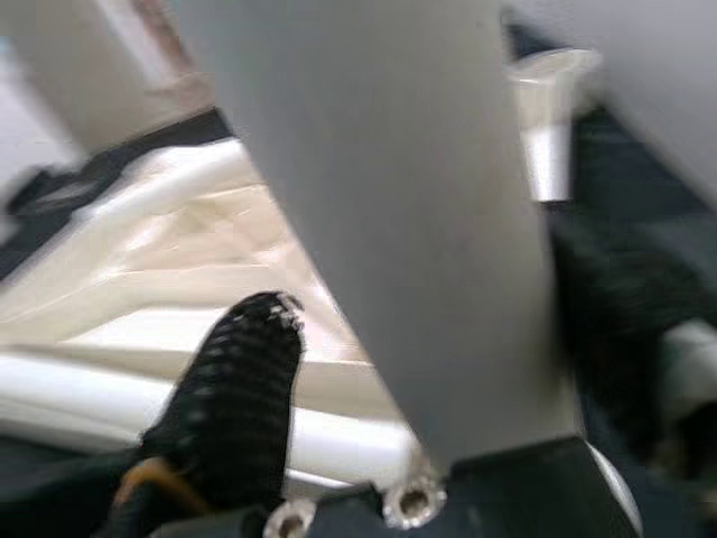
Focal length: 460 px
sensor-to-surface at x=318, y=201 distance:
62mm.
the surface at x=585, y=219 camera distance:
78mm.
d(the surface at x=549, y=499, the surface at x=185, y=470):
49mm.
